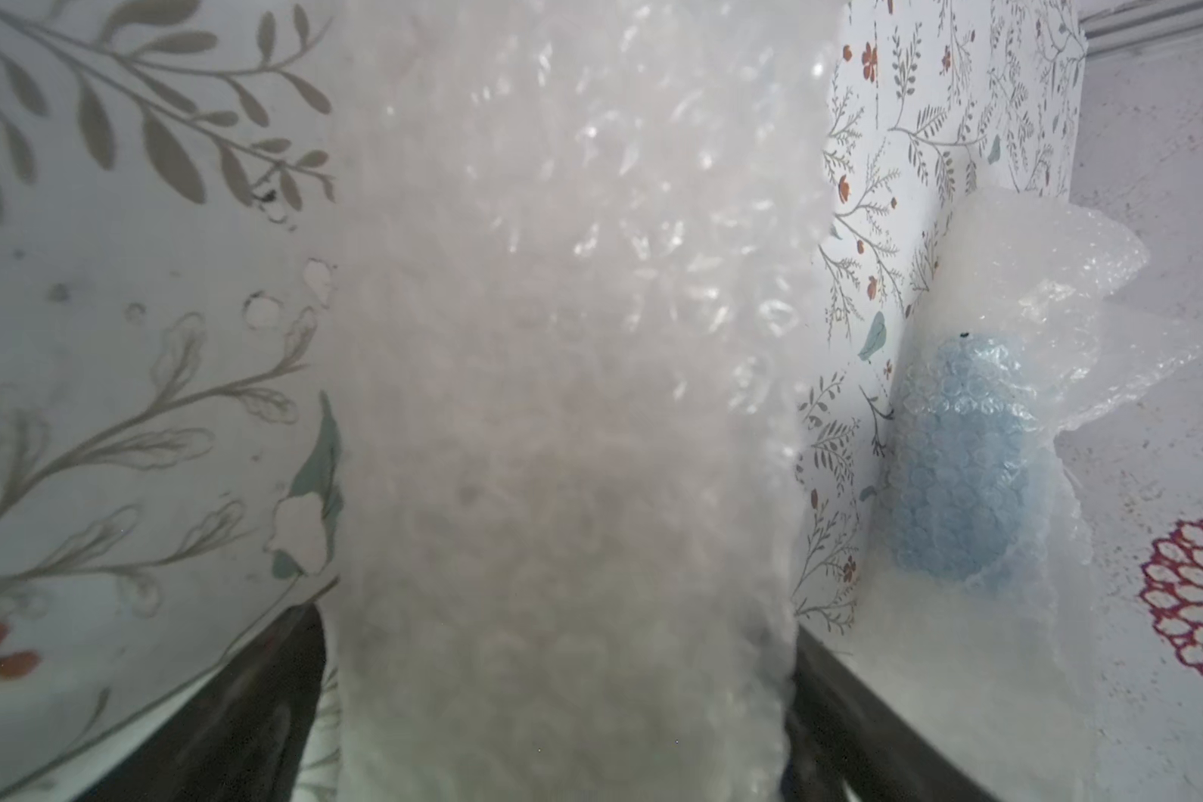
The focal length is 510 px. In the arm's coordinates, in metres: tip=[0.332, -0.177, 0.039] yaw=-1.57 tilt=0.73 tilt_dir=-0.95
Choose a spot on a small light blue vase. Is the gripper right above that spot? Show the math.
Small light blue vase: at (955, 475)
Where the gripper would land: (470, 561)
Offset right in the image: about 0.257 m
Offset up in the image: about -0.024 m, ignoring height (the point only appears above the landing spot because of the viewpoint)
Image right, in the arm's axes = (cos(yaw), sin(yaw)) = (cos(-1.57), sin(-1.57)) = (0.001, -1.000)
Image up, in the arm's axes = (-sin(yaw), cos(yaw)) = (1.000, 0.001)
Move = offset right * image right + offset up * image up = 0.257 * (0.001, -1.000) + (-0.024) * (1.000, 0.001) = (-0.024, -0.257) m
New position = tip + move = (0.332, -0.177) + (-0.024, -0.257) = (0.308, -0.434) m
Distance to move = sqrt((-0.024)^2 + (-0.257)^2) = 0.258 m
Lined up (within 0.02 m)? 0.258 >= 0.02, so no
